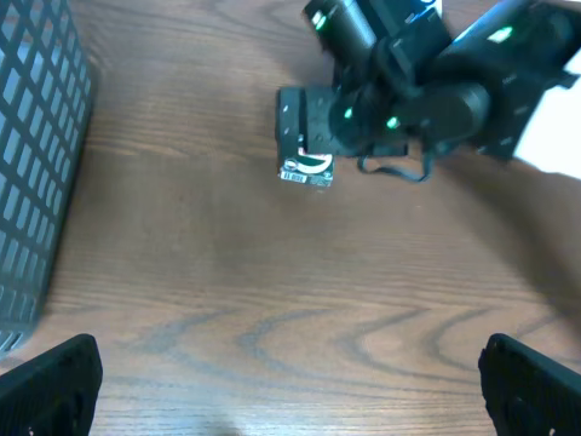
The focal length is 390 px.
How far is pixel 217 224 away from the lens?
0.46m

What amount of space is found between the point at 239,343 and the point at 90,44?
43.6cm

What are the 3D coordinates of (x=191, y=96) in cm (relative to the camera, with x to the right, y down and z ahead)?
(-12.9, -16.0, 51.5)

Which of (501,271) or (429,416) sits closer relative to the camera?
(429,416)

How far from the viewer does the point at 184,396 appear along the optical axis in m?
0.40

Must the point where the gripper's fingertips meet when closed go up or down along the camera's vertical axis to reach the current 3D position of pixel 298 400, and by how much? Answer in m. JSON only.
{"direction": "down", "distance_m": 0.157}

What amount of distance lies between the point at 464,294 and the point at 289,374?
230mm

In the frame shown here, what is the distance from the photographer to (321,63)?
56.3 centimetres

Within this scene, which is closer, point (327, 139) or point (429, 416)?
point (327, 139)

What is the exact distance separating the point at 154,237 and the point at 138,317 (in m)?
0.09

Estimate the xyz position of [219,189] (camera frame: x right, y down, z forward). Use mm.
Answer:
(-86, -34, 477)

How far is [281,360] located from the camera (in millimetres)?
421

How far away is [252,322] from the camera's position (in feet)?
1.41

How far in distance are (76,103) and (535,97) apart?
0.41m

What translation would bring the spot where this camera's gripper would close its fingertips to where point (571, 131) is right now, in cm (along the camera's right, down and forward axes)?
(14.3, -7.7, 10.1)

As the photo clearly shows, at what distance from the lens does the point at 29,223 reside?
332mm

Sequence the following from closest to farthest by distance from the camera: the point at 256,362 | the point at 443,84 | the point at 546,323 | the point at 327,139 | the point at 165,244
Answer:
the point at 443,84 → the point at 327,139 → the point at 256,362 → the point at 165,244 → the point at 546,323

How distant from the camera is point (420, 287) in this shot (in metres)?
0.47

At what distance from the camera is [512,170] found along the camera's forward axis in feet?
1.79

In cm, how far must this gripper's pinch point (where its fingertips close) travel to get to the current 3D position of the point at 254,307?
34.9

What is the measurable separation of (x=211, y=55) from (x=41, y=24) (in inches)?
10.03

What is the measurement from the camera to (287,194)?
48.7cm

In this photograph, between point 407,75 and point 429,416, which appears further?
point 429,416

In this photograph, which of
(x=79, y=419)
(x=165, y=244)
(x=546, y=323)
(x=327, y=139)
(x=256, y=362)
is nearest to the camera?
(x=79, y=419)

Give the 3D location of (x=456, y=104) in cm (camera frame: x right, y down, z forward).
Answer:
(9.2, -6.2, 21.7)

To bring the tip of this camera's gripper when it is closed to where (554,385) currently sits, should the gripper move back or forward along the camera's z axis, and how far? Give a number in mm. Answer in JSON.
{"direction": "back", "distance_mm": 25}

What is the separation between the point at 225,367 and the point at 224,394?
2.6cm
